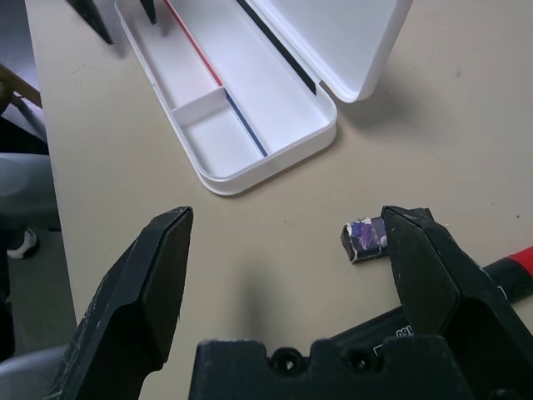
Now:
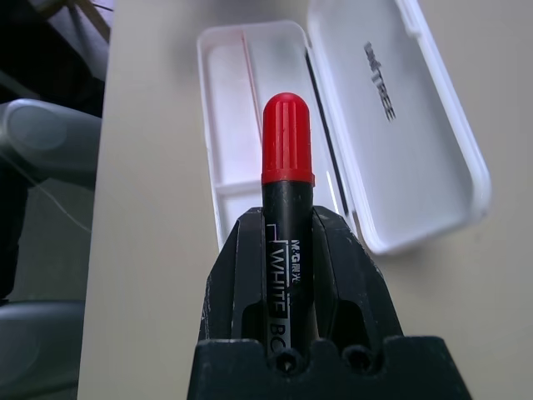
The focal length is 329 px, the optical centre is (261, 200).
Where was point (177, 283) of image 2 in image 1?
hidden
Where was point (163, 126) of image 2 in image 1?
[106, 91]
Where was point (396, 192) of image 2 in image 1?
[350, 27]
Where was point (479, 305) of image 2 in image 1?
[488, 127]
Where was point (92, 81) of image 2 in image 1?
hidden
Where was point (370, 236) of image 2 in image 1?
[342, 92]
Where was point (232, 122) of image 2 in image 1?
[174, 63]
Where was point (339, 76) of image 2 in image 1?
out of view
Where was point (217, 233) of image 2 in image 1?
[190, 158]
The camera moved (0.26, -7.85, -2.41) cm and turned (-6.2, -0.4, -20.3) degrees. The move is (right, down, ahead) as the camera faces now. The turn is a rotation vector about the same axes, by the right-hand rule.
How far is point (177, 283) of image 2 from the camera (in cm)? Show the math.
In image 1: hidden, so can't triangulate
Depth ≈ 20.3 cm
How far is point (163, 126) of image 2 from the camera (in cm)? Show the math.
In image 1: (106, 91)
Lens distortion: small
Without the rotation = (106, 91) rotated by (6.2, 0.4, 20.3) degrees = (157, 1)
Parallax in y = 1 - 126 = -125 px
Pixels from centre = 1 - 200 = -199 px
Depth = (focal length × move down - pixels from centre × move ahead) / parallax = (329 × (-7.85) - (-199) × (-2.41)) / (-125) = (-2582.65 - 479.59) / (-125) = -3062.24 / (-125) = 24.5 cm
